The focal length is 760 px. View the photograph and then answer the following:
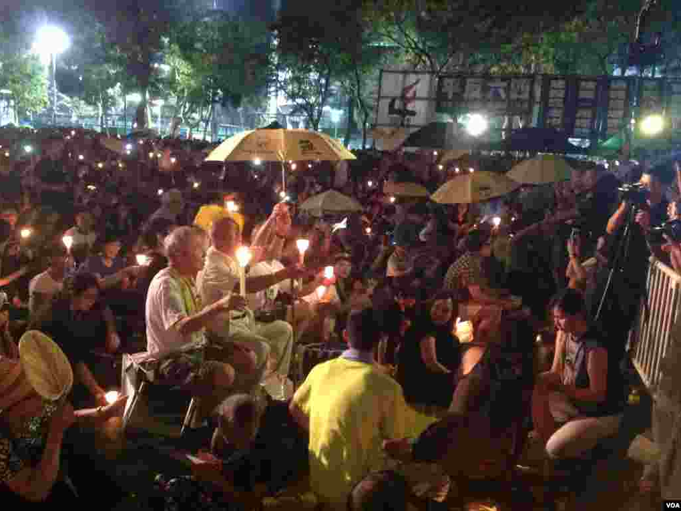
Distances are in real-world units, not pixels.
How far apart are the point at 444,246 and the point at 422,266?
1367 millimetres

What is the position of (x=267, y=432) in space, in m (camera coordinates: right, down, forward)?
(-0.43, 1.05, 4.51)

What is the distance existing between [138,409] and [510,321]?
2.53 meters

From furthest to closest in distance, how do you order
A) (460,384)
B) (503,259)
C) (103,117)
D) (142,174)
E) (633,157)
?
(103,117) > (633,157) > (142,174) > (503,259) > (460,384)

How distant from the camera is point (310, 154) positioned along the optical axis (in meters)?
6.82

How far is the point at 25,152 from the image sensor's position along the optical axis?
18.7 m

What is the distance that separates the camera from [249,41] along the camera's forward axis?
1747 inches

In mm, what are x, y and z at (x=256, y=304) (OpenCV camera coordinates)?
(-752, 434, 6746)

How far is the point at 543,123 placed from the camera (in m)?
27.9

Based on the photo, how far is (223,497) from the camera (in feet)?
11.4

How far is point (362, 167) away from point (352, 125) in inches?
1029

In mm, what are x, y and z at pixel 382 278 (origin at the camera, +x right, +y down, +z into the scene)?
(447, 246, 7984)

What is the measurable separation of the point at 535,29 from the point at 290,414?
95.8 feet

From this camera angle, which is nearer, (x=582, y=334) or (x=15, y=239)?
(x=582, y=334)

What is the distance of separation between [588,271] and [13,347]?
5.42 meters

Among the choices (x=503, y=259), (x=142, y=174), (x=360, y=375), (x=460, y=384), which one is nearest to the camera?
(x=360, y=375)

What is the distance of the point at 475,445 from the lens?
470cm

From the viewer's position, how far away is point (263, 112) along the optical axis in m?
65.3

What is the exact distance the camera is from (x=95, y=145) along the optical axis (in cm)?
2070

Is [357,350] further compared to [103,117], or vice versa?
[103,117]

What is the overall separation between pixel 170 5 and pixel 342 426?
1650 inches

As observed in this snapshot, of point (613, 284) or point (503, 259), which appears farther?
point (503, 259)

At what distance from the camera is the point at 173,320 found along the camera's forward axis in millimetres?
4887
